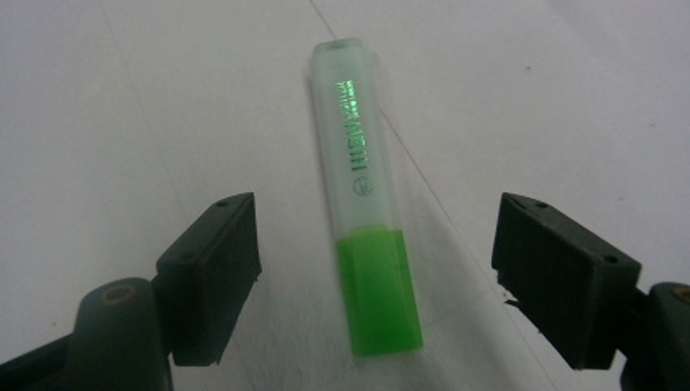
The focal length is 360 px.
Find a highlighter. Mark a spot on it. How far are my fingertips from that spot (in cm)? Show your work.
Where the fingertips would meet: at (372, 215), depth ≈ 11.2 cm
Highlighter: at (365, 219), depth ≈ 12.2 cm
Ahead = object depth − fingertip depth = 12.2 − 11.2 = 1.0 cm
Right of the fingertips ≈ -0.2 cm
Down from the fingertips ≈ 0.2 cm
Distance = √(ahead² + right² + down²) = √(1.0² + (-0.2)² + 0.2²) = 1.0 cm
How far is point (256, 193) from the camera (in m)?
0.14
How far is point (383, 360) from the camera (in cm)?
12.4
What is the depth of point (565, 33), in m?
0.15
